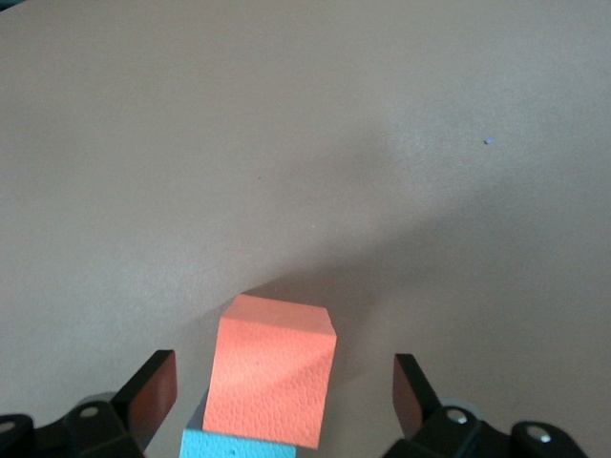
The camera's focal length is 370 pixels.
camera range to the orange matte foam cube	187 millimeters
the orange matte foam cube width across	59 millimeters
